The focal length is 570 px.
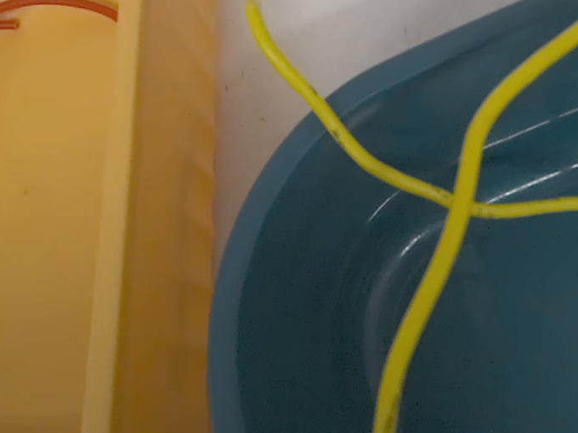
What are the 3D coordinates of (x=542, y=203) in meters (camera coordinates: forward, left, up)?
(0.146, -0.069, 0.003)

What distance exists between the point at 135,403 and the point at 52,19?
0.545ft

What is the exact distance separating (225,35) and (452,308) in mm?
119

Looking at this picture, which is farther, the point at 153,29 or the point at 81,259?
the point at 81,259

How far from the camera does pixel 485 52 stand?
0.104m

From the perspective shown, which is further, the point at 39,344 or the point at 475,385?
the point at 39,344

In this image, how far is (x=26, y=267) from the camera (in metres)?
0.206

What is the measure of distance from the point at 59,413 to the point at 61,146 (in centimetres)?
8.4

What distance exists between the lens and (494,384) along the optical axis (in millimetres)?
149

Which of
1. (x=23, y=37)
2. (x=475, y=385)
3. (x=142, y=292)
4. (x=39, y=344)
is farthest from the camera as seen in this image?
(x=23, y=37)

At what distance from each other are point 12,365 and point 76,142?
7.1cm

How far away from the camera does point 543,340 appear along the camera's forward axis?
0.146 meters

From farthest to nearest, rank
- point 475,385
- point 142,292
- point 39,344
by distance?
1. point 39,344
2. point 475,385
3. point 142,292

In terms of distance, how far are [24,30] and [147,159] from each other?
141 millimetres

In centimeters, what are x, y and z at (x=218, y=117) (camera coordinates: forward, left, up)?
(19.7, 2.3, 3.2)

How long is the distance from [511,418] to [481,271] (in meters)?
0.035

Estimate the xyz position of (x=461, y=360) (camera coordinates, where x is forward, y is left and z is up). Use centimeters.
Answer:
(15.2, -4.7, -3.5)

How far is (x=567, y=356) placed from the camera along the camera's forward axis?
0.144 meters

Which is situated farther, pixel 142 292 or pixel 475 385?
pixel 475 385

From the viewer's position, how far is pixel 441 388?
153 millimetres

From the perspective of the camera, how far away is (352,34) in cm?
18.6

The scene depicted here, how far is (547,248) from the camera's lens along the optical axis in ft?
0.485

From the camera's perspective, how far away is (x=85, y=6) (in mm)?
220
